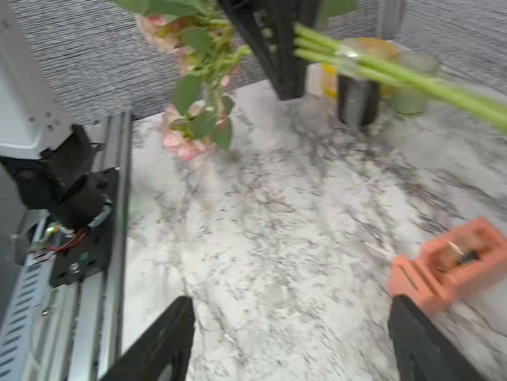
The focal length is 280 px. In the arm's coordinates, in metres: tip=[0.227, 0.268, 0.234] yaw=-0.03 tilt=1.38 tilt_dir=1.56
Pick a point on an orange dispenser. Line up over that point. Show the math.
Orange dispenser: at (464, 260)
Spot straight below the gripper: below the picture
Gap right in the picture ≈ 0.151 m
Gap up in the picture ≈ 0.120 m
Picture right, in the arm's axes = (cos(yaw), sin(yaw)) = (cos(-0.03), sin(-0.03)) = (1.000, -0.030)
Picture up, in the arm's axes = (-sin(yaw), cos(yaw)) = (0.030, 1.000)
Move = gap right · picture right + gap up · picture up = 0.151 · (1.000, -0.030) + 0.120 · (0.030, 1.000) = (0.155, 0.115) m
Target = tip + move = (0.227, 0.268) + (0.155, 0.115) = (0.382, 0.383) m
Distance to move = √(0.155² + 0.115²) = 0.193 m
Lined up to begin with (within 0.02 m)? 0.193 ≥ 0.02, so no
